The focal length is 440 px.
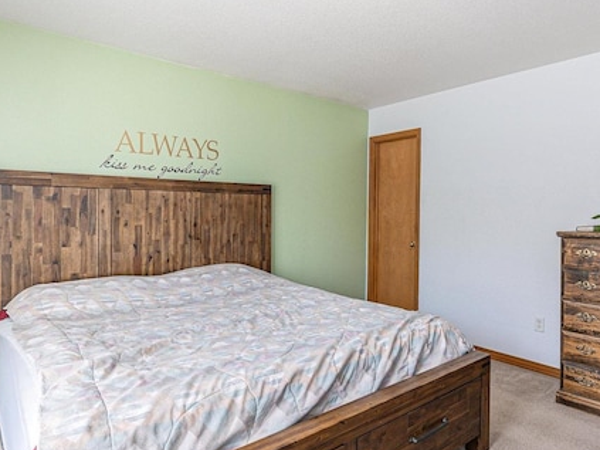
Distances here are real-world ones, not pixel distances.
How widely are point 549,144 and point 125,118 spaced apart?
299 cm

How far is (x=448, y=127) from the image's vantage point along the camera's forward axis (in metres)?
3.76

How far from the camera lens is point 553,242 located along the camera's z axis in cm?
301

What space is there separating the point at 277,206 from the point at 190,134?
2.99 feet

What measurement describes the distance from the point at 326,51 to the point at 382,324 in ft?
6.34

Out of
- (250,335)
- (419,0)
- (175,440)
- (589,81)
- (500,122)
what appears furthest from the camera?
(500,122)

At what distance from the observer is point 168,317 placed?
2.25 metres

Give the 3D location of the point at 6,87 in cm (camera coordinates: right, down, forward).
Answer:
(-166, -78, 276)

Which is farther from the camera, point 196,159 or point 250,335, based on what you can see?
point 196,159

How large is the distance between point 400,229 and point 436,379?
2589 mm

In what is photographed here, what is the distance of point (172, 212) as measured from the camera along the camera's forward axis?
3.25 m

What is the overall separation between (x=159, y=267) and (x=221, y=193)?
725 mm

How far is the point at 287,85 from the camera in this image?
12.5ft

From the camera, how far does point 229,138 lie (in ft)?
11.8

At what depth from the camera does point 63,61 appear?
9.60 ft

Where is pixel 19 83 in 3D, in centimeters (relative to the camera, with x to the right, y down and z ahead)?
(-161, -82, 280)

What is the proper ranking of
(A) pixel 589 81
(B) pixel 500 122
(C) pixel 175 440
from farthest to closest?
1. (B) pixel 500 122
2. (A) pixel 589 81
3. (C) pixel 175 440

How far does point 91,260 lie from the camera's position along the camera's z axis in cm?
294

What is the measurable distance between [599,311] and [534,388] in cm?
76

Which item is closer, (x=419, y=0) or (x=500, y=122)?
(x=419, y=0)

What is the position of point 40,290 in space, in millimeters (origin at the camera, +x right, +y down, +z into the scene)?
(-1375, 356, 2524)

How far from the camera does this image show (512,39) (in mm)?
2639

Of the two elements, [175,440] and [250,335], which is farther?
[250,335]
